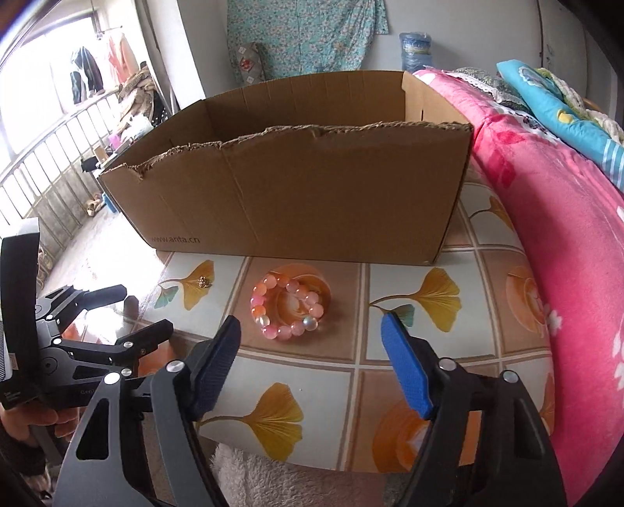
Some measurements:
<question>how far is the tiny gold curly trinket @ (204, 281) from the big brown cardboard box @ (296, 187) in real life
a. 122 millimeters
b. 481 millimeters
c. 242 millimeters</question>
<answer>a</answer>
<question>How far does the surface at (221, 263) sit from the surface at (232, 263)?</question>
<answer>11 millimeters</answer>
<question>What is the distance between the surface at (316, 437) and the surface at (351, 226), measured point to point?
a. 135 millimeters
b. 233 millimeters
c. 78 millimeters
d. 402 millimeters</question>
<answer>a</answer>
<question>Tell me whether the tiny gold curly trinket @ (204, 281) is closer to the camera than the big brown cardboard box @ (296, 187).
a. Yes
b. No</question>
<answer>b</answer>
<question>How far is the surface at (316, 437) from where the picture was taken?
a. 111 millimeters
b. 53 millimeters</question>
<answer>a</answer>
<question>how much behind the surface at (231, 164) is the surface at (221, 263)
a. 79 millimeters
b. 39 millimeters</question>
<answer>a</answer>
